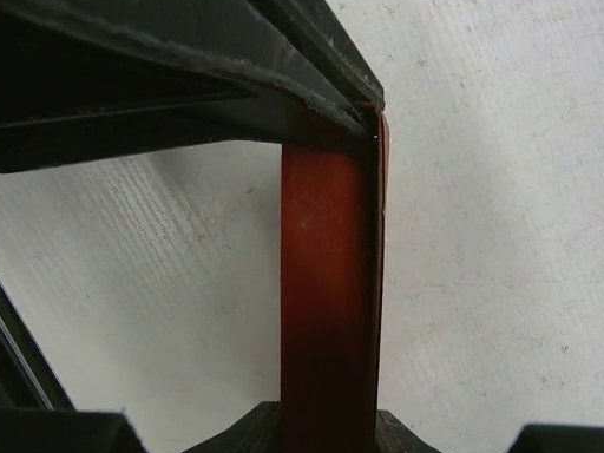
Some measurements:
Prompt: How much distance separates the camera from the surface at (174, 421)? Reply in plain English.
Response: The range from the camera to the surface at (174, 421) is 201 mm.

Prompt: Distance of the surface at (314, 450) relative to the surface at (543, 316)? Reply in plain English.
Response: The direct distance between the surface at (543, 316) and the surface at (314, 450) works out to 145 mm.

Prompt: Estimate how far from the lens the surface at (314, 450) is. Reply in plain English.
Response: The camera's distance to the surface at (314, 450) comes out to 116 mm.

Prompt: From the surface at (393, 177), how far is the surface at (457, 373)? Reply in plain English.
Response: In the real scene, the surface at (393, 177) and the surface at (457, 373) are separated by 96 mm, point to point.

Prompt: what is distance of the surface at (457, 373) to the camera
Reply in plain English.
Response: Relative to the camera, the surface at (457, 373) sits at a depth of 211 mm.

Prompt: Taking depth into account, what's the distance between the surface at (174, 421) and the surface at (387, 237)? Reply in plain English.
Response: The surface at (174, 421) and the surface at (387, 237) are 121 mm apart.

